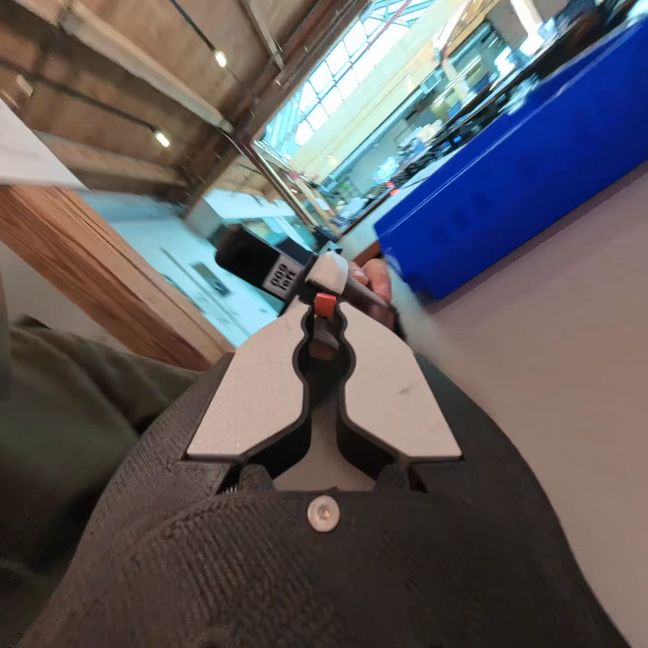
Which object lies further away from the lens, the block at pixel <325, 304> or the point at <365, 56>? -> The point at <365, 56>, I'd say.
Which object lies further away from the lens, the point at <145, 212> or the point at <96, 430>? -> The point at <145, 212>, I'd say.
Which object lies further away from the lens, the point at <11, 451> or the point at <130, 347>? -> The point at <130, 347>, I'd say.
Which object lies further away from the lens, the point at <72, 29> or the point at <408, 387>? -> The point at <72, 29>, I'd say.
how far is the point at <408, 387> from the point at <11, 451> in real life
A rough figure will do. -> They're about 35 centimeters apart.
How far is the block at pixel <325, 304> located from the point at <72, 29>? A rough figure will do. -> Just about 341 centimeters.
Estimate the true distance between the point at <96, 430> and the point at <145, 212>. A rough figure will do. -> Just about 503 centimeters.
